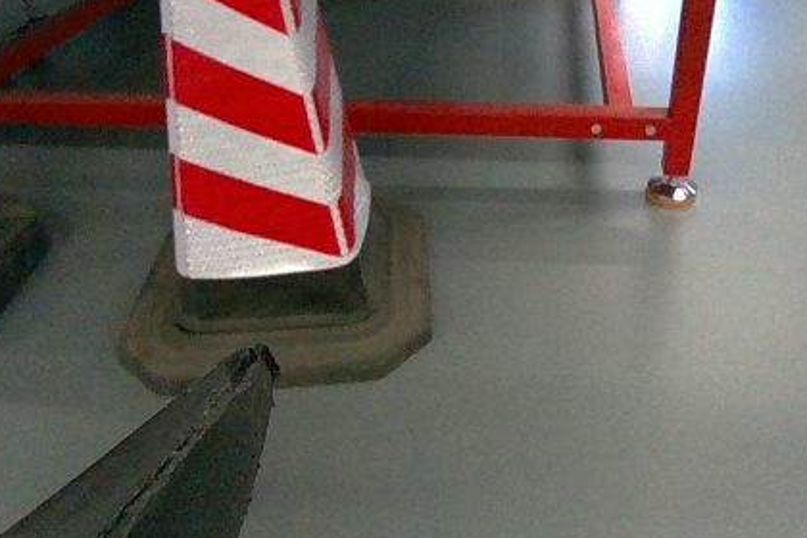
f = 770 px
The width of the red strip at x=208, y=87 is 5.5 cm.
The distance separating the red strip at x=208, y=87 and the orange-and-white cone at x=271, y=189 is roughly 12.4 cm.
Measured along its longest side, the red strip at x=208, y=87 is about 14.4 cm.
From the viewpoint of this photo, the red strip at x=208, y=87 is 77.3 cm away.
